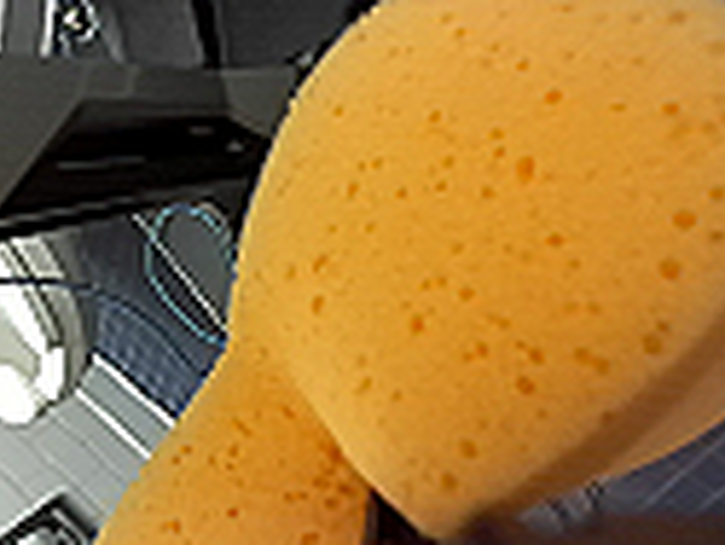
Distance of the spot at x=60, y=95 from the lens? No need to be exact.
24 cm
Tell me how far into the scene the spot at x=142, y=26 sits, measured from the camera. No need to be exact.
59 cm
What's the camera's distance to the spot at x=234, y=26? No need to be exact.
56 cm
For this image, determine the depth of the spot at x=14, y=507. No need to be exact.
104 cm
Depth estimate for the spot at x=14, y=460, please. No need to be exact.
110 cm
Is the separation between the spot at x=211, y=49 and the camera under 78 cm? Yes or no?
yes
What distance is the spot at x=37, y=200 from the camera at? No need to be exact.
23 cm
